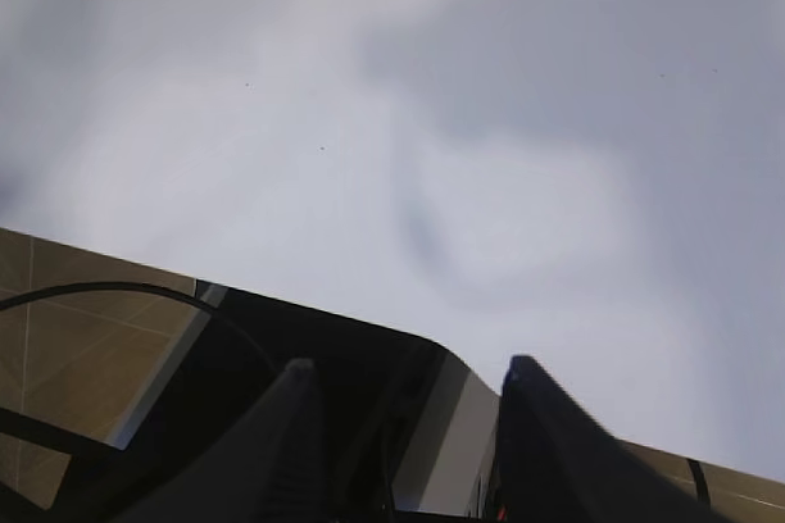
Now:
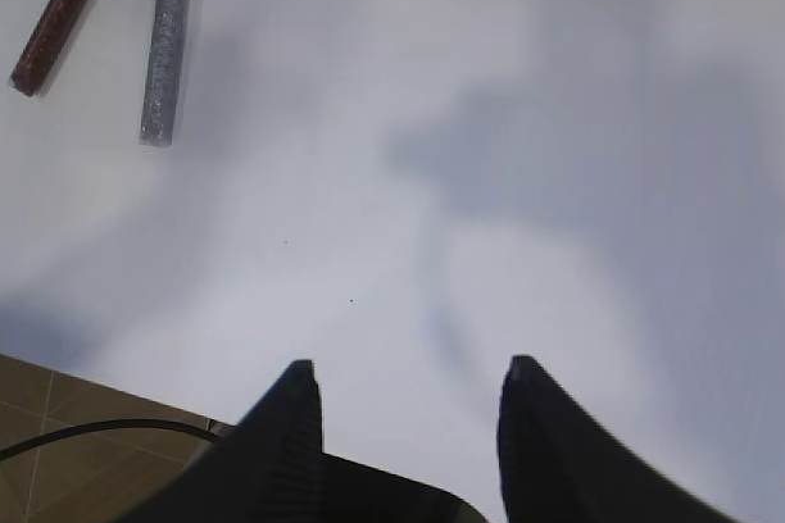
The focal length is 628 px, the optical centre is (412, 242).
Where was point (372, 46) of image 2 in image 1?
out of view
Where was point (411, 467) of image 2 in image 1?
[389, 315]
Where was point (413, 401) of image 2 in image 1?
[390, 251]
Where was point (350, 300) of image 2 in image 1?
[321, 148]
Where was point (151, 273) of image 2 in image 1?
[105, 124]
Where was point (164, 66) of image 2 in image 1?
out of view
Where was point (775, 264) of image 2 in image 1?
[772, 95]
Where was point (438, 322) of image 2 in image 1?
[414, 169]
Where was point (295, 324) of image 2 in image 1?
[264, 175]
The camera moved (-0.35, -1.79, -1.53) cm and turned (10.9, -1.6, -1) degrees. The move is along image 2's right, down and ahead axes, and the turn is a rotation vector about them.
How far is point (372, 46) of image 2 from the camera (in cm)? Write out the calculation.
Same point in image 1: out of view, so can't triangulate
Depth by eye: about 33.2 cm
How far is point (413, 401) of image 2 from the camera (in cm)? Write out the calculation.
Same point in image 1: (390, 251)
Lens distortion: small
Corrected for the turn = (390, 251) rotated by (-10.9, 1.6, 1) degrees = (406, 372)
Parallax in y = 372 - 401 = -29 px
Pixels from centre = 372 - 242 = 130 px
Depth = (focal length * move down - pixels from centre * move ahead) / parallax = (628 * (-1.79) - 130 * (-1.53)) / (-29) = (-1124.12 - (-198.9)) / (-29) = -925.22 / (-29) = 31.9 cm
